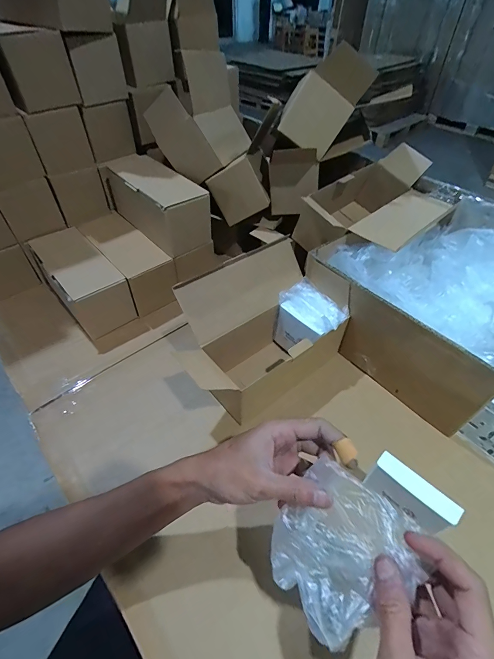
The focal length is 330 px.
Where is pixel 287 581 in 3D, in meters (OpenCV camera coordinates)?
(0.033, 0.208, 0.271)

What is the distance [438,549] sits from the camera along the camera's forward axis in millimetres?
224

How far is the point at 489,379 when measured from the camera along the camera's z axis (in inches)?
14.35

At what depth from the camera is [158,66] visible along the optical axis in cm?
69.3

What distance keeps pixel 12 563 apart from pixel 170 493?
0.154m

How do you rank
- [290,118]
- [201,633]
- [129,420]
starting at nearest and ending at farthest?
[201,633], [129,420], [290,118]

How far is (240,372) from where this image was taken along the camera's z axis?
1.820 feet

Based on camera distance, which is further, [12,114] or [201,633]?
[12,114]

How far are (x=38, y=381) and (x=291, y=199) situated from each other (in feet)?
1.785

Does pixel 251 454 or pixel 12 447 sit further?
pixel 12 447

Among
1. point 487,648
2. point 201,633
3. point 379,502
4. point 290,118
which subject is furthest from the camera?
point 290,118

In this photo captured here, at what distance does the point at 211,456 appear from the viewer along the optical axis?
305 mm

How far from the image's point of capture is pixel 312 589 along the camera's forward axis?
0.802 ft

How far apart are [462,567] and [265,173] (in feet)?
2.052

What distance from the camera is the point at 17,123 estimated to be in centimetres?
52.9

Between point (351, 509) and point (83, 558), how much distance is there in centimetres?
24.6

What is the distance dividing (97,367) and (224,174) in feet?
1.350

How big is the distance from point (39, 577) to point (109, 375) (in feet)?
0.928

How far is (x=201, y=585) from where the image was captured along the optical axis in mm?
349

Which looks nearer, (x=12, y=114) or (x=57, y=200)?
(x=12, y=114)

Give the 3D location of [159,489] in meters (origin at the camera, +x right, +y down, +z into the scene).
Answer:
(-0.081, 0.149, 0.303)

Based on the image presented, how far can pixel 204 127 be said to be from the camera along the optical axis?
62.1 centimetres

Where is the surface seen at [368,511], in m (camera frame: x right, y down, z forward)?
(0.095, 0.142, 0.256)
